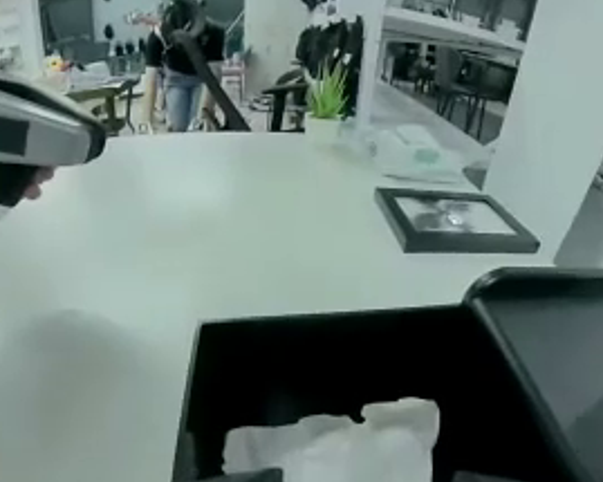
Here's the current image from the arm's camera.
nearest to cam (point (x=438, y=207)|point (x=422, y=471)) - point (x=422, y=471)
depth of the open black box at (x=314, y=330) - 137 mm
